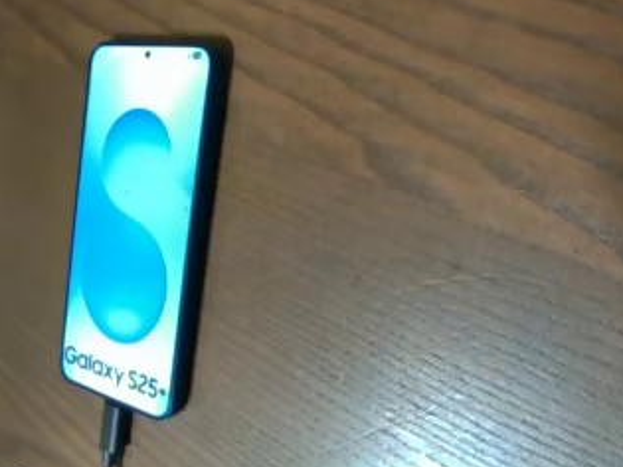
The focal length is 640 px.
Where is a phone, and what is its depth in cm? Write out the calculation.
Location: (159, 78)
Endpoints: (120, 402), (164, 39)
Apparent size = sqrt((164 - 120)**2 + (402 - 39)**2) = 366 px
Actual size ~ 15.5 cm
Depth = focal length * actual size / apparent size = 640 * 15.5 / 366 = 27.1 cm
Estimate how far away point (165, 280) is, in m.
0.265
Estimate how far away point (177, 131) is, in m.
0.258
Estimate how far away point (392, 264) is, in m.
0.226
